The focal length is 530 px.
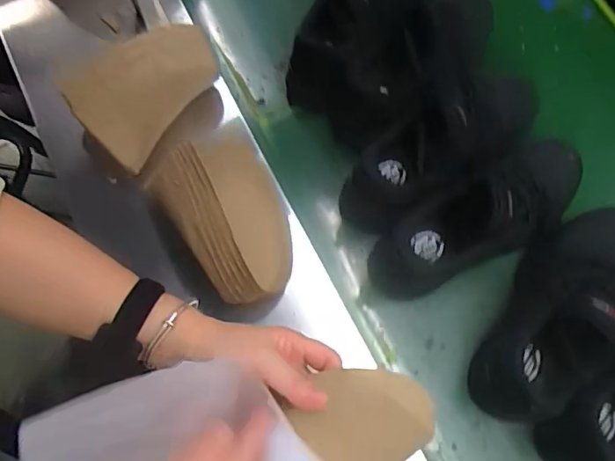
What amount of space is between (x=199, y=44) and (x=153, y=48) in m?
0.052

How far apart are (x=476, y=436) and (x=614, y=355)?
17.2cm

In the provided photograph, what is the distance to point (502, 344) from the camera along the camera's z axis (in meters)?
0.607

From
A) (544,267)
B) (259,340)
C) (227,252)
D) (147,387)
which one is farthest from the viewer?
(544,267)

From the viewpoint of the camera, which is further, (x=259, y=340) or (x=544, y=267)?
(x=544, y=267)

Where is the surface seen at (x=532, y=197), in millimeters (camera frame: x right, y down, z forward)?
(249, -37, 582)

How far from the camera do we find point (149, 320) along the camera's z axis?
403mm

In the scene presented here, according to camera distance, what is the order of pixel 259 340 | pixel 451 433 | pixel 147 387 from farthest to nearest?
pixel 451 433, pixel 259 340, pixel 147 387

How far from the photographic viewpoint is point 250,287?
0.529 meters

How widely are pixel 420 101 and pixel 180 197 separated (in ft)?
0.977

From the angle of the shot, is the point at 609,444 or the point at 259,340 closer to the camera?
the point at 259,340

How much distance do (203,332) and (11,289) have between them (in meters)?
0.140

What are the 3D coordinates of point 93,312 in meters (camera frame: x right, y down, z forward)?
(-0.161, 0.062, 0.396)

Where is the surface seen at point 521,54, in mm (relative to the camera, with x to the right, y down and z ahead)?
(310, -256, 762)

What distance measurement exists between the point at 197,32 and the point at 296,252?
0.898 feet

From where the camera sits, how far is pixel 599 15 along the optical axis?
31.20 inches

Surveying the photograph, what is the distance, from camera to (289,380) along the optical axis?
15.43 inches

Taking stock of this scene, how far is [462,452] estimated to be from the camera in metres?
0.580

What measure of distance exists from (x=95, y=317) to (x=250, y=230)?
265 mm

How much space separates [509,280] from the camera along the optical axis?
0.670 metres

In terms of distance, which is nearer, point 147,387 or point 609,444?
point 147,387

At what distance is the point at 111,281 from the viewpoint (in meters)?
0.401

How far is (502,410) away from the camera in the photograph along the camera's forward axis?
1.879ft
